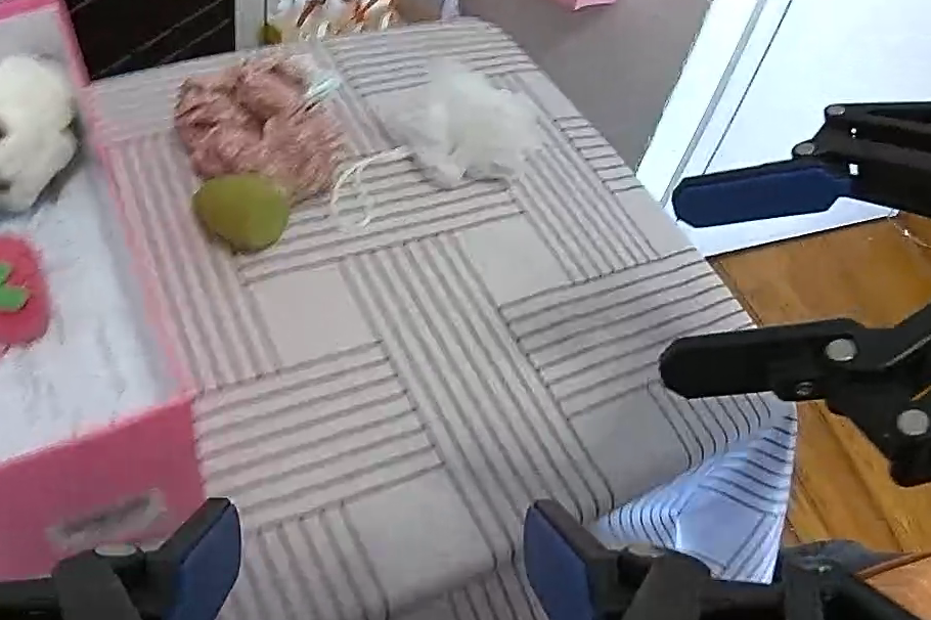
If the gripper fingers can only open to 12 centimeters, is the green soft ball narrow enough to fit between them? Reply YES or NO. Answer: YES.
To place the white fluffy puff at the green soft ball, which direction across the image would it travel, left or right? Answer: Left.
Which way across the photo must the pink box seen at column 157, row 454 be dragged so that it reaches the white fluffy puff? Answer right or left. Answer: Right.
